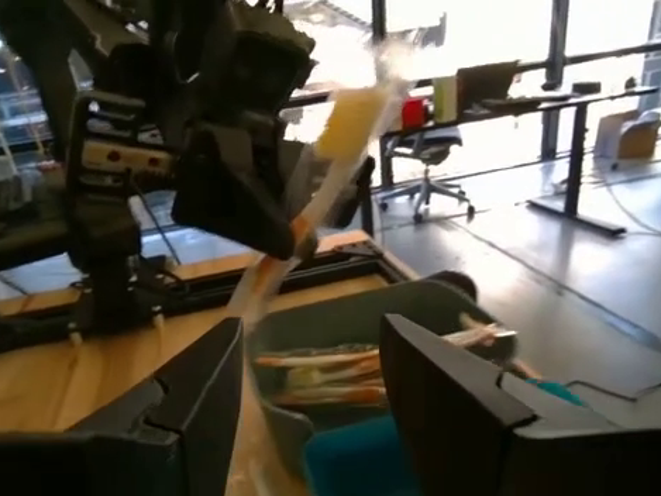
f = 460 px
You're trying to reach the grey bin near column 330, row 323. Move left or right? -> right
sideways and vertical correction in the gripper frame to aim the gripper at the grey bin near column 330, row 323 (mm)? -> 41 mm to the right; 160 mm down
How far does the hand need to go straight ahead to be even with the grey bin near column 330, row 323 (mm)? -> ~289 mm
